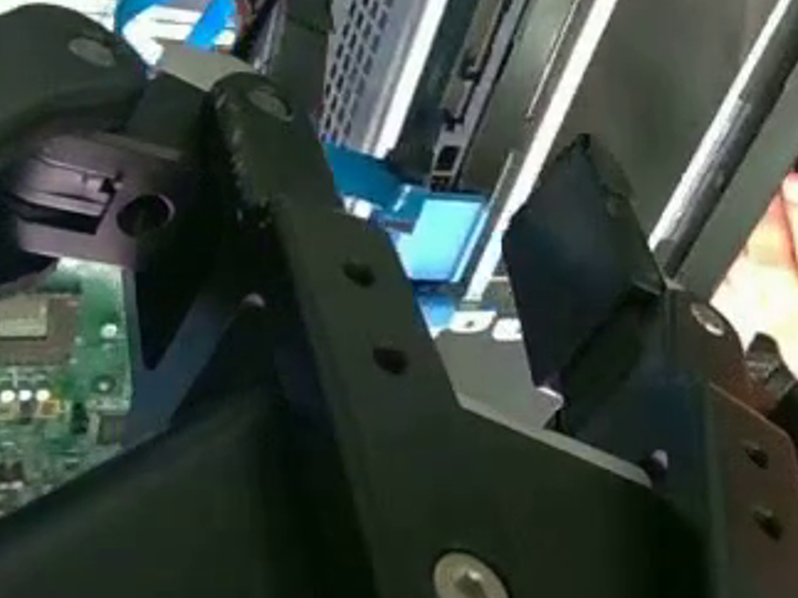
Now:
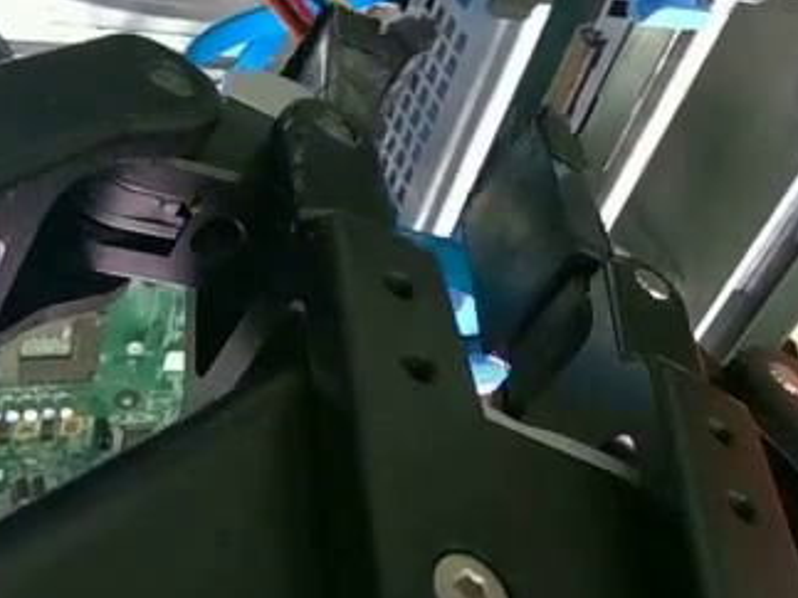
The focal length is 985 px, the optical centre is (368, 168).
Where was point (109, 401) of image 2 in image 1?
[86, 385]
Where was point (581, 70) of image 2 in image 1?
[495, 15]
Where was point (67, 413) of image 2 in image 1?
[44, 396]
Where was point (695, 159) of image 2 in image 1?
[631, 125]
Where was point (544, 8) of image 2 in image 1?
out of view
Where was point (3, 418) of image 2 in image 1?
out of view
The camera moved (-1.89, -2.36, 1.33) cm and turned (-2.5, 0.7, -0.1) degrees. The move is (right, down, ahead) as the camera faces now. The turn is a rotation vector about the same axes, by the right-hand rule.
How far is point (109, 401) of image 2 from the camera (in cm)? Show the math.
In image 1: (86, 385)
Lens distortion: small
Corrected for the turn = (86, 385) rotated by (2.5, -0.7, 0.1) degrees = (75, 341)
Parallax in y = 341 - 401 = -60 px
Pixels from centre = 341 - 168 = 173 px
Depth = (focal length * move down - pixels from centre * move ahead) / parallax = (985 * (-2.36) - 173 * 1.33) / (-60) = (-2324.6 - 230.09) / (-60) = -2554.69 / (-60) = 42.6 cm
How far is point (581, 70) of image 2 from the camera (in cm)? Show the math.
In image 1: (495, 15)
Lens distortion: small
Corrected for the turn = (495, 15) rotated by (2.5, -0.7, 0.1) degrees = (484, -29)
Parallax in y = -29 - 70 = -99 px
Pixels from centre = -29 - 168 = -197 px
Depth = (focal length * move down - pixels from centre * move ahead) / parallax = (985 * (-2.36) - (-197) * 1.33) / (-99) = (-2324.6 - (-262.01)) / (-99) = -2062.59 / (-99) = 20.8 cm
